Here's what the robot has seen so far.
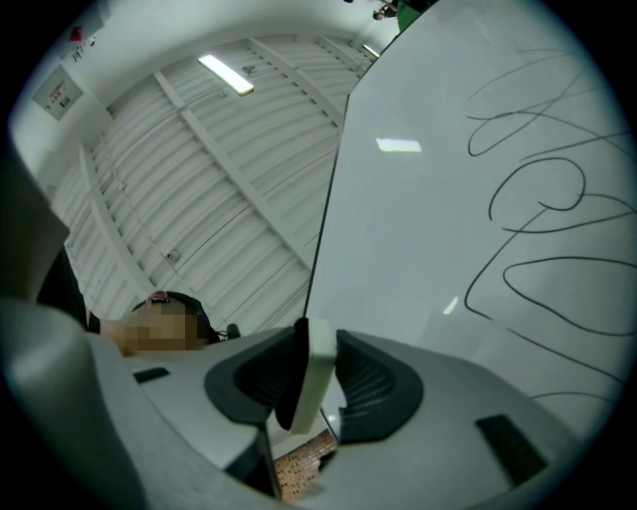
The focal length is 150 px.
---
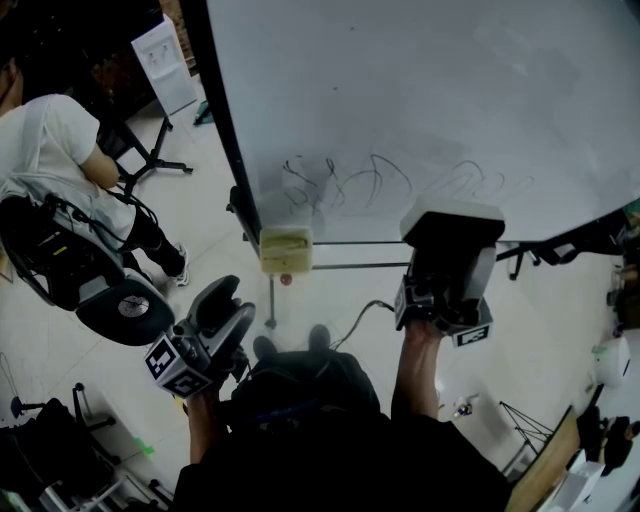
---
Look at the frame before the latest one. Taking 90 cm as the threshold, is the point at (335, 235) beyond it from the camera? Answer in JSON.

{"result": false}

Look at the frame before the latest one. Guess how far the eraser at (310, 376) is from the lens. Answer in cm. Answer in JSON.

{"result_cm": 8}

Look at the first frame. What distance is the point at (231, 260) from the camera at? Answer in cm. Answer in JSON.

{"result_cm": 145}

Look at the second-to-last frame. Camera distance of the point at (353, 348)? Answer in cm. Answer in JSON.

{"result_cm": 8}

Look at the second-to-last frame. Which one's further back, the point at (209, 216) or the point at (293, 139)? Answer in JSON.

{"result": "point at (293, 139)"}

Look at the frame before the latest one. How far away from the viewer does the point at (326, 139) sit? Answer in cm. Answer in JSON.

{"result_cm": 179}

